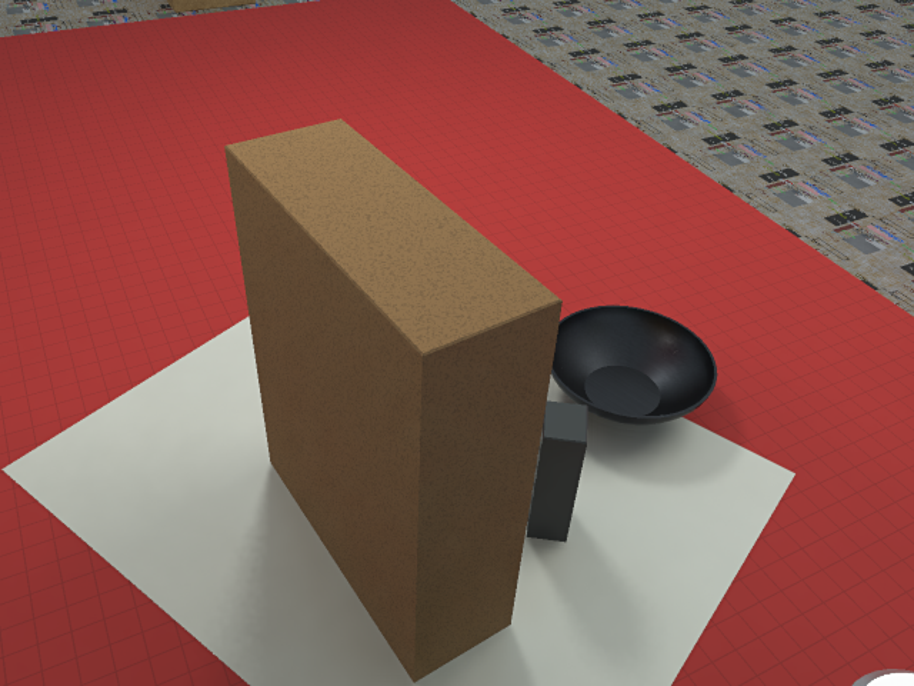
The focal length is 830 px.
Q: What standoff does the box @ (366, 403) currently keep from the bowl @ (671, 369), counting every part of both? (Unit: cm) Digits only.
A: 12.6
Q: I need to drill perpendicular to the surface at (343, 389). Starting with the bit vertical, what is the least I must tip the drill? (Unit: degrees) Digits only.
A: 90
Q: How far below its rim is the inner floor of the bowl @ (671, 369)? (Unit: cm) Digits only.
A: 3.4
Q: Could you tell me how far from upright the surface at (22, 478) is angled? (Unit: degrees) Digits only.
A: 88
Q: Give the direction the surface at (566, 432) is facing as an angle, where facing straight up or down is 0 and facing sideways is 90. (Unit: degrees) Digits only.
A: 1
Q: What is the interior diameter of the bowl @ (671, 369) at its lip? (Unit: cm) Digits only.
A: 12.2
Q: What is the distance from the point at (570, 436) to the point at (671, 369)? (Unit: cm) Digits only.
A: 19.9
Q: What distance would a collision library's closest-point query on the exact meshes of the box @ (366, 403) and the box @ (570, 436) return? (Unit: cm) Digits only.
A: 4.6
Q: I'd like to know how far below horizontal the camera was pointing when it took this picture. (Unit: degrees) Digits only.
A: 40
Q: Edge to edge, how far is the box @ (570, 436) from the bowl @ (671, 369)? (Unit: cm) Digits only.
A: 5.7
